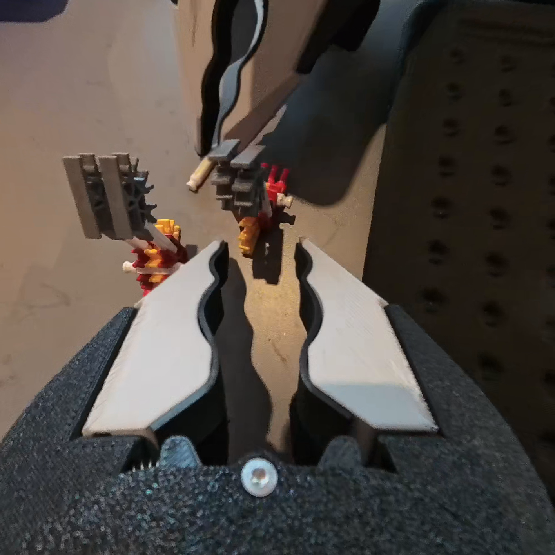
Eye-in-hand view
Q1. What's the spatial distance between pixel x=153, y=449 and pixel x=396, y=156 (m)? Format: JSON
A1. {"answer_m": 0.154}

Q2. How far from the camera would you say pixel x=412, y=30 is (m)? Format: JSON
A2. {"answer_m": 0.171}

Q3. What's the camera's distance to pixel x=122, y=72 (m)? Format: JSON
A3. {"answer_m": 0.202}

Q4. Let me know the depth of pixel x=529, y=162. Measure in m. Format: JSON
A4. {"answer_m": 0.148}

Q5. Estimate, in the real 3D scene, the distance from pixel x=529, y=162 to pixel x=122, y=72. Measure in m. Format: JSON
A5. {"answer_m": 0.238}

Q6. i need the depth for pixel x=396, y=156
Measure in m. Format: JSON
A6. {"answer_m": 0.154}

Q7. Which is the more faraway one, pixel x=75, y=254 or pixel x=153, y=449? Format: JSON
A7. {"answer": "pixel x=75, y=254"}

